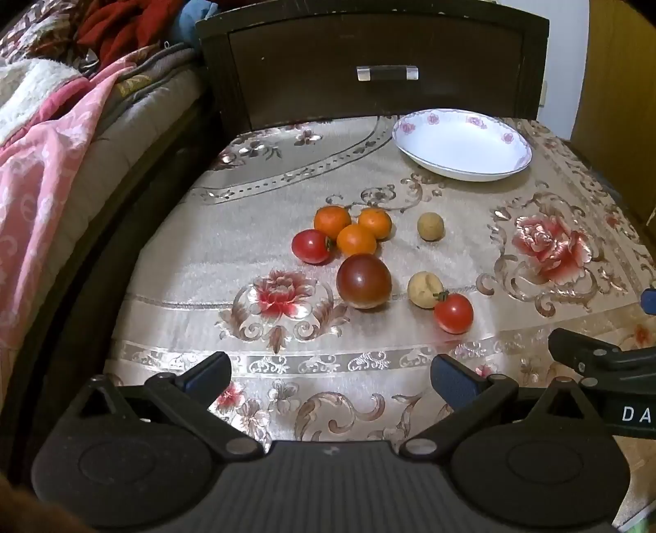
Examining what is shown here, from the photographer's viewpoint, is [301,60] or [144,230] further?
[301,60]

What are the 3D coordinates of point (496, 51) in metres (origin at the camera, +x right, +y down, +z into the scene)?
(0.253, -0.354, 0.308)

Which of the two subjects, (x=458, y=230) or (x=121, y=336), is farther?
(x=458, y=230)

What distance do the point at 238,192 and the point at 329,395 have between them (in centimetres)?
26.5

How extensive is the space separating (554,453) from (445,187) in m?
0.317

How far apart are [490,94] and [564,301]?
14.30 inches

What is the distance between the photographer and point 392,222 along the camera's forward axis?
0.290m

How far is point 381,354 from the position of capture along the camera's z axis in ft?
0.686

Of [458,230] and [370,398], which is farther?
[458,230]

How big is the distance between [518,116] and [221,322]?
1.771 feet

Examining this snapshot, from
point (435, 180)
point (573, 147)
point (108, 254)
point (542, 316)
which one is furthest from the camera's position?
point (573, 147)

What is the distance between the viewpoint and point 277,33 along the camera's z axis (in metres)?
0.320

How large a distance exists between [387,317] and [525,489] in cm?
18.9

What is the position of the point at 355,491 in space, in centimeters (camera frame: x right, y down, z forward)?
(0.5, 3.8, 4.6)

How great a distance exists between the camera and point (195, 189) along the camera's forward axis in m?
0.351

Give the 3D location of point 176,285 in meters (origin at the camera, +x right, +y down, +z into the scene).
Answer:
(-0.143, 0.001, 0.260)

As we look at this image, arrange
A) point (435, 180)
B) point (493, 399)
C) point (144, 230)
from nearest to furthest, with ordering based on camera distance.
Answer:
point (493, 399) < point (144, 230) < point (435, 180)

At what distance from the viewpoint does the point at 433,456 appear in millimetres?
56

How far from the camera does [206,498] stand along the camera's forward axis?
0.137ft

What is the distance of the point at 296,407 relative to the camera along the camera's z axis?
0.191 meters

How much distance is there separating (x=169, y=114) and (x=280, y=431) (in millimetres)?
395

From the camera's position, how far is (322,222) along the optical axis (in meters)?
0.265

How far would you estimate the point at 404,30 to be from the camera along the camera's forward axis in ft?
1.016
